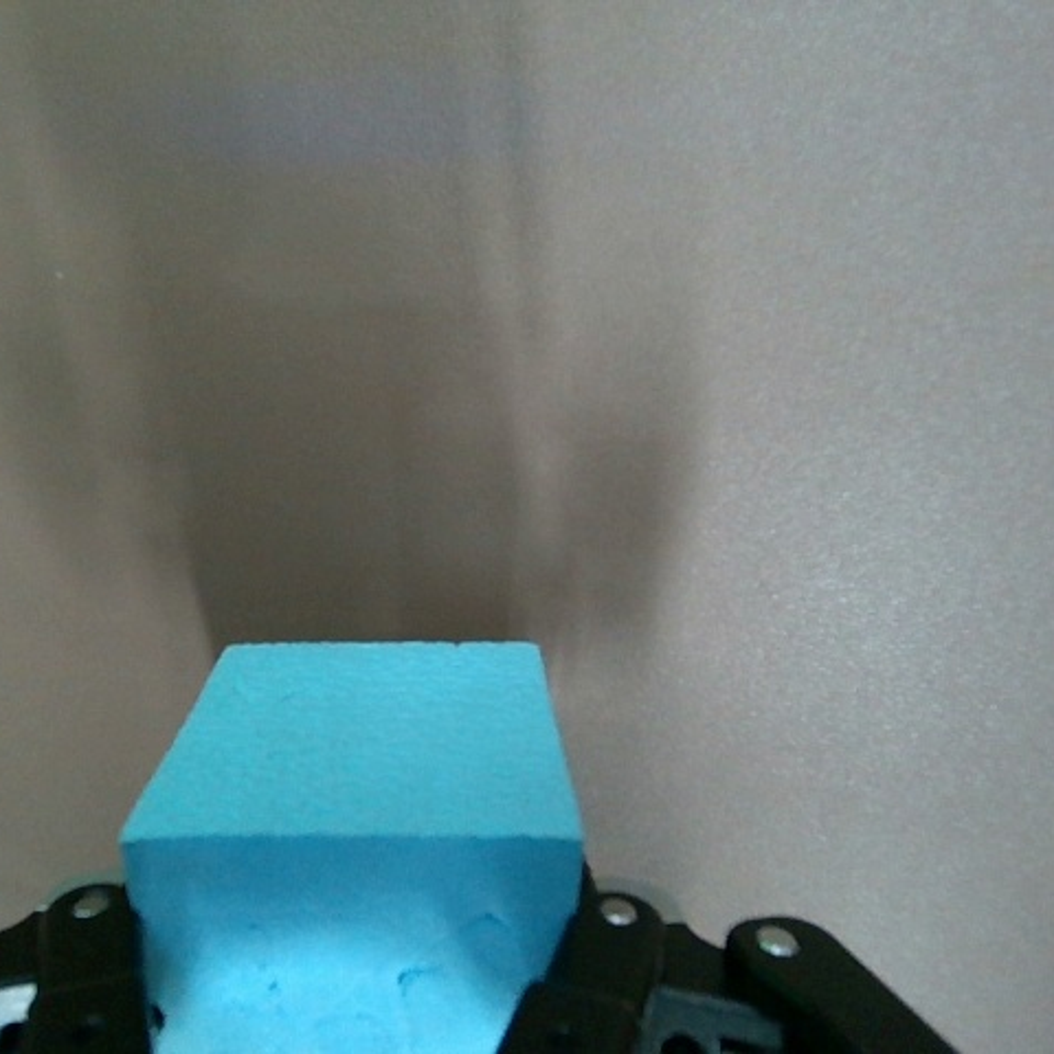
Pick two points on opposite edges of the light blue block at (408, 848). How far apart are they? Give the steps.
Physical span ≈ 5.7 cm
Opposite edges: (124, 848), (580, 848)
Span in pixels = 580 - 124 = 456 px
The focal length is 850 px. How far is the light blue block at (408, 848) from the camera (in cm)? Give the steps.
Depth = focal length * physical span / span in pixels = 850 * 5.7 / 456 = 10.6 cm
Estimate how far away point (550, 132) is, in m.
0.143
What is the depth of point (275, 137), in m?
0.153
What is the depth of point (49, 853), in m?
0.221
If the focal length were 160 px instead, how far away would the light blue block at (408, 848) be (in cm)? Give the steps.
Depth = focal length * physical span / span in pixels = 160 * 5.7 / 456 = 2.0 cm
